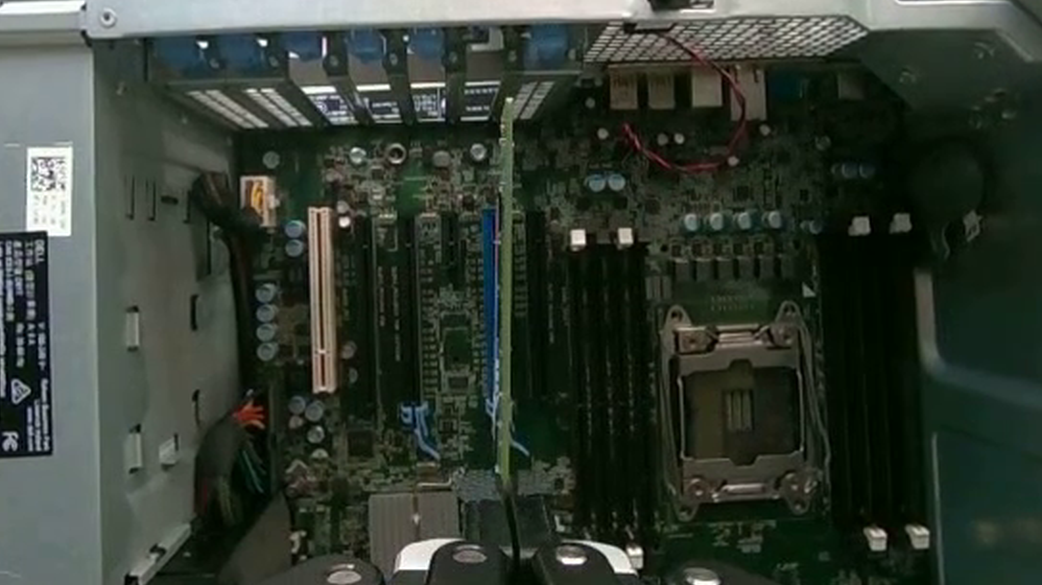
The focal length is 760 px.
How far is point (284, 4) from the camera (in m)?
0.22
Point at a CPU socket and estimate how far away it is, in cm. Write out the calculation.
Position in the image: (739, 386)
Opposite edges: (739, 326), (746, 498)
Span in pixels = √((746 - 739)² + (498 - 326)²) = 172 px
True span ≈ 8.2 cm
Depth = focal length · true span / span in pixels = 760 · 8.2 / 172 = 36.2 cm
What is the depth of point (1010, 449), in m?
0.31
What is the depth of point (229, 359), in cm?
34.5
